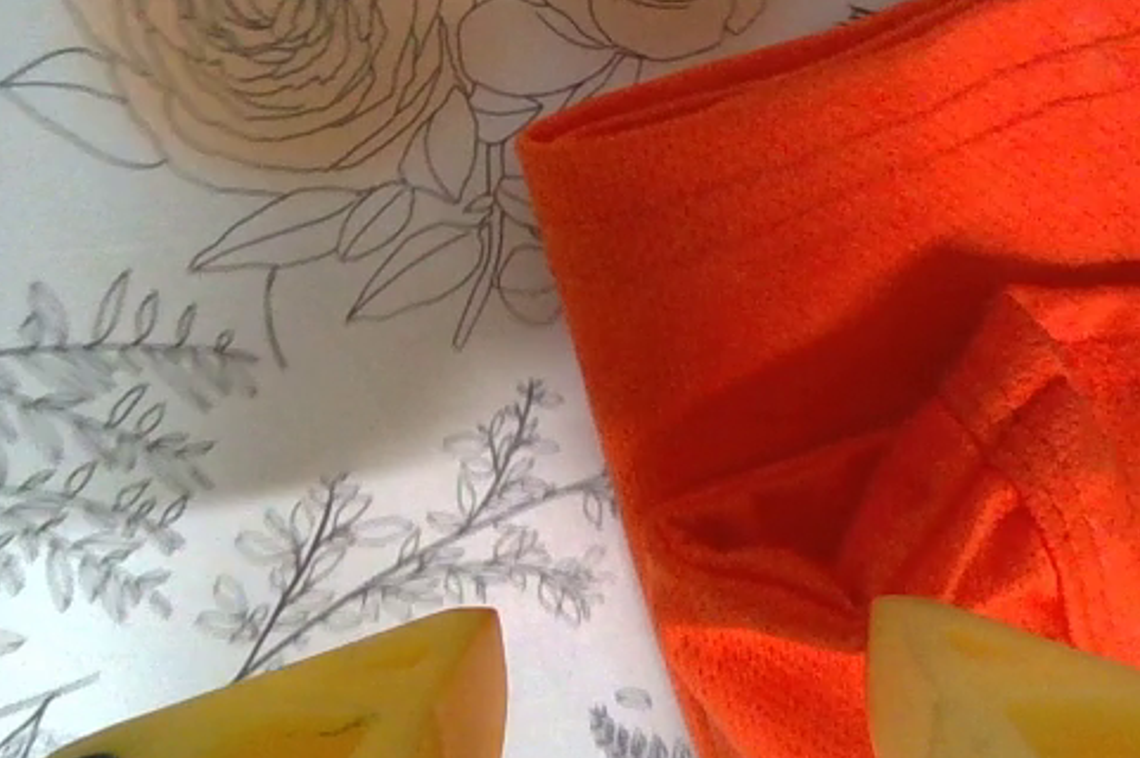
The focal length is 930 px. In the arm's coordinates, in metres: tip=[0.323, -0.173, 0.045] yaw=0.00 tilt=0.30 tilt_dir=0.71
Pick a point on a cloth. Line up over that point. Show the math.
Cloth: at (996, 297)
Where the gripper would land: (648, 553)
Error right in the image ≈ 0.045 m
Error up in the image ≈ 0.029 m
Image right, in the arm's axes = (cos(yaw), sin(yaw)) = (cos(0.00), sin(0.00)) = (1.000, 0.000)
Image up, in the arm's axes = (-sin(yaw), cos(yaw)) = (0.000, 1.000)
Move = error right × image right + error up × image up = 0.045 × (1.000, 0.000) + 0.029 × (0.000, 1.000) = (0.045, 0.029) m
New position = tip + move = (0.323, -0.173) + (0.045, 0.029) = (0.368, -0.144) m
Length of the move = √(0.045² + 0.029²) = 0.054 m
Lined up before moving (within 0.02 m)? 0.054 ≥ 0.02, so no
